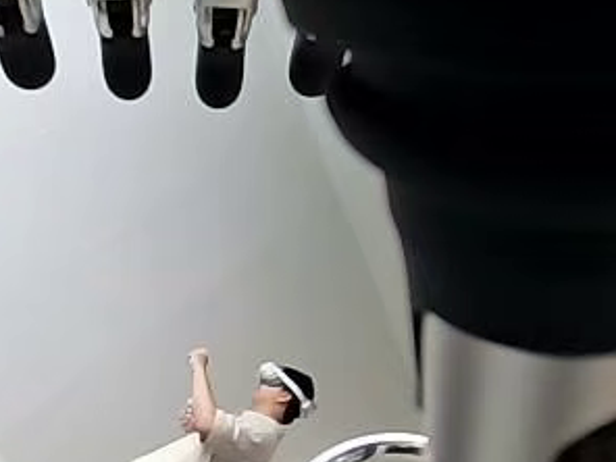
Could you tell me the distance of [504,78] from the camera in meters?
0.052

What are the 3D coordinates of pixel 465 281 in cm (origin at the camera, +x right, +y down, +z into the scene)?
(1.4, 0.5, 6.2)

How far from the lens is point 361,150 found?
6.2cm

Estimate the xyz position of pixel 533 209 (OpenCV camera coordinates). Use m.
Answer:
(0.018, -0.002, 0.055)

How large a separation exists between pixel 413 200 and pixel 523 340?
1.6 cm

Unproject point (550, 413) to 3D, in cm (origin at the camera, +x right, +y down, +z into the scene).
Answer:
(2.2, 1.6, 6.2)

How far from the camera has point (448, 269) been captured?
2.45 inches

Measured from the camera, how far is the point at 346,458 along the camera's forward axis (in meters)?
0.556

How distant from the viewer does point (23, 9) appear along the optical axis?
0.151 metres

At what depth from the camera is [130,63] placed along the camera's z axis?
185 millimetres

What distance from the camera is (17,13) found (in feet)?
0.495

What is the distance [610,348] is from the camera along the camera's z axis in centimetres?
6.2

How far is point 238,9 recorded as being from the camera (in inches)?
6.36

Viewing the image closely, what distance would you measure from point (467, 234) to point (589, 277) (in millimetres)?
11
